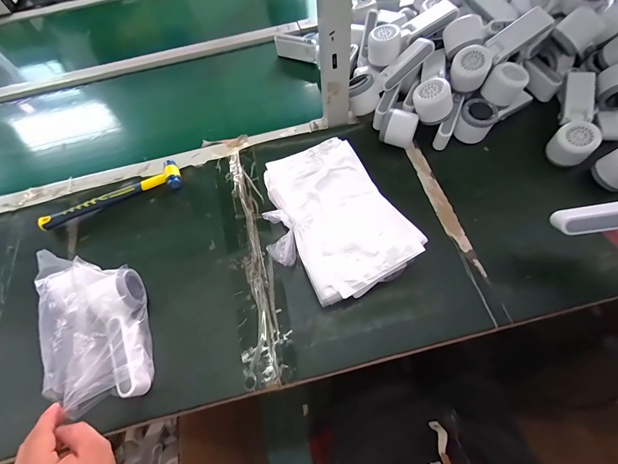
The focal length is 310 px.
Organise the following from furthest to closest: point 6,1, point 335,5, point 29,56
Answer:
point 29,56
point 6,1
point 335,5

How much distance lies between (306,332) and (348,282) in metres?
0.09

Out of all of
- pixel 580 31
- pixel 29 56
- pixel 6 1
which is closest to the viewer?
pixel 580 31

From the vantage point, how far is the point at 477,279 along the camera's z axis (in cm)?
45.0

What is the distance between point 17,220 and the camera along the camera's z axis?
1.829 feet

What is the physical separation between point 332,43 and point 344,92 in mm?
89

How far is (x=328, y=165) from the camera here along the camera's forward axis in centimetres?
48.0

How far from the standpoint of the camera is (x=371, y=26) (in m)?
0.60

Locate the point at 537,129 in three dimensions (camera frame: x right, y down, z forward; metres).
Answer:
(0.390, -0.176, 0.524)

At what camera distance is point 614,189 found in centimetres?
48.5

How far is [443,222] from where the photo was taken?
49.4 centimetres

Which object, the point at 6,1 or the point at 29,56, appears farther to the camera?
the point at 29,56

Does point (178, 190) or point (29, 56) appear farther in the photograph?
point (29, 56)

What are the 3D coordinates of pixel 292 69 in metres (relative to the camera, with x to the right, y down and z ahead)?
(-0.039, -0.373, 0.706)

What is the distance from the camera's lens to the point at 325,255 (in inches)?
16.44

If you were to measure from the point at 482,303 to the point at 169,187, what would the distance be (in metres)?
0.54

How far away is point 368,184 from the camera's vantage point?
1.548 ft

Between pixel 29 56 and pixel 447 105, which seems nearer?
pixel 447 105

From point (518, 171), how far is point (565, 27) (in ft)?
0.89

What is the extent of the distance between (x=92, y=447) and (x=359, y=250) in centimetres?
36.4

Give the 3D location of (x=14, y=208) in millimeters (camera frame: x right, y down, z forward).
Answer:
(-546, -43, 569)

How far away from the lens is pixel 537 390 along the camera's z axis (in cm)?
71.0

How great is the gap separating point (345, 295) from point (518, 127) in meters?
0.43
